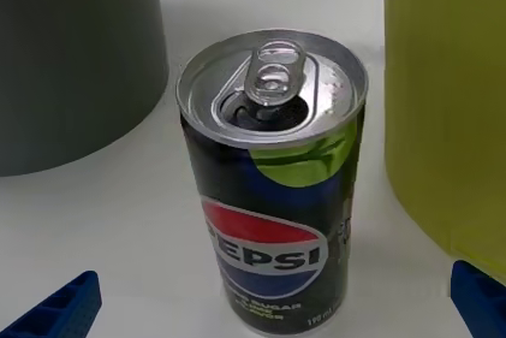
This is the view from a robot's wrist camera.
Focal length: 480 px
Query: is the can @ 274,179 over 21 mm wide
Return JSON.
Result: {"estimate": true}
